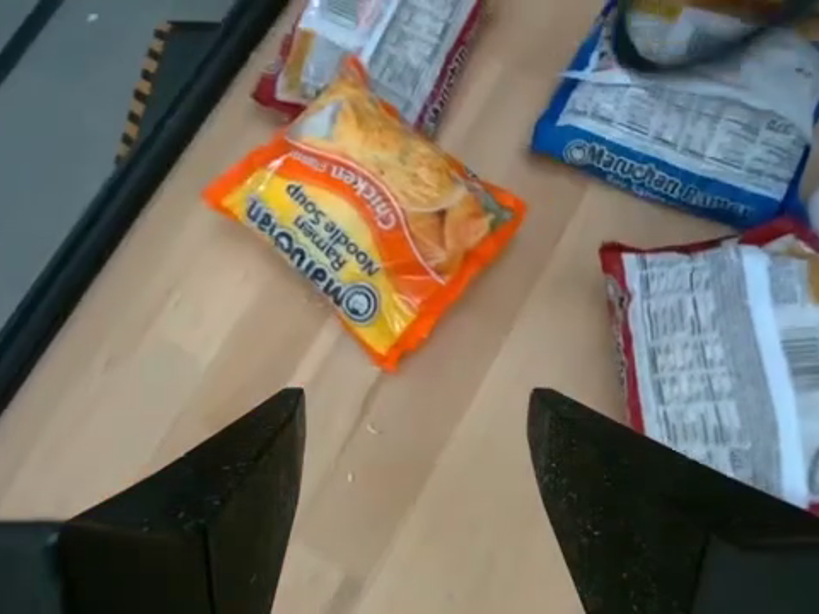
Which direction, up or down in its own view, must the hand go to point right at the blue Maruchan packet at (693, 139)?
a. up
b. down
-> a
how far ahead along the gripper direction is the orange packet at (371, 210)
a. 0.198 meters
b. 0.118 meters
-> a
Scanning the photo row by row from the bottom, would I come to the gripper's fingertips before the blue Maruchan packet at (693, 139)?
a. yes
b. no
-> a
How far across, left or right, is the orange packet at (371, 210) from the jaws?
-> 0.007 meters left
